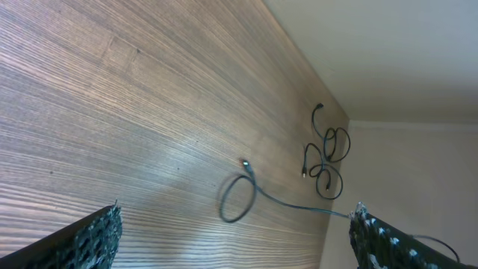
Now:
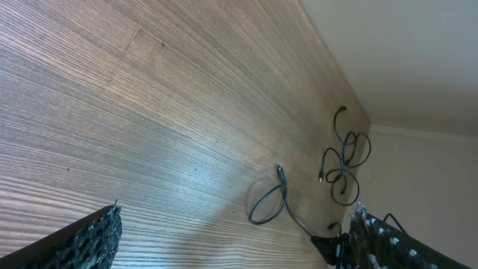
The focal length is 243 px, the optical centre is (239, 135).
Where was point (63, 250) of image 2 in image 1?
on the gripper
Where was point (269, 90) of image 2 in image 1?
[245, 90]
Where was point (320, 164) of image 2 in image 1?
[302, 159]
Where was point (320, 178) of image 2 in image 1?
[304, 173]
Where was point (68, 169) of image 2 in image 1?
[51, 172]
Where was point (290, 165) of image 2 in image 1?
[272, 162]
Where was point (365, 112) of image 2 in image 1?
[342, 109]
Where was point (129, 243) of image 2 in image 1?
hidden
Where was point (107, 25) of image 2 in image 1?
[83, 34]
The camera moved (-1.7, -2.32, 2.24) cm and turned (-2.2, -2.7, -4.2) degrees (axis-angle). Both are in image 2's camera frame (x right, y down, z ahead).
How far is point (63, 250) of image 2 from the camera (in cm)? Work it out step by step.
Same point in image 1: it moves with the camera, so can't triangulate
Depth ≈ 6.4 cm
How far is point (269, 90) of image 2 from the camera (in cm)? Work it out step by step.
Same point in image 1: (245, 90)
Lens distortion: small
With the camera's turn undone = (245, 90) rotated by (2.2, 2.7, 4.2) degrees = (260, 81)
Shift in x = 260 − 269 = -9 px, too small to triangulate
Depth ≈ 51.6 cm
